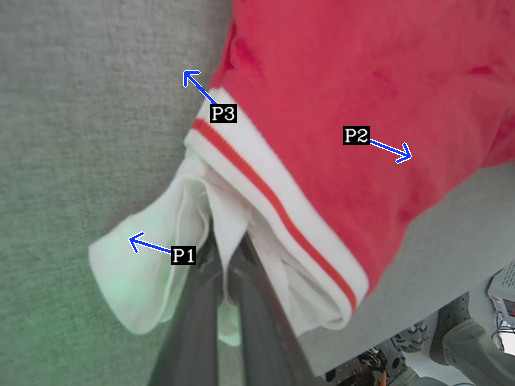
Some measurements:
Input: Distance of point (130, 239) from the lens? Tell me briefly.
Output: Somewhere near 75 mm.
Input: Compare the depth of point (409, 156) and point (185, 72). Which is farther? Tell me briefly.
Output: Point (409, 156), I'd say.
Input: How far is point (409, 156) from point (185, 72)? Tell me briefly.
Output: ~97 mm
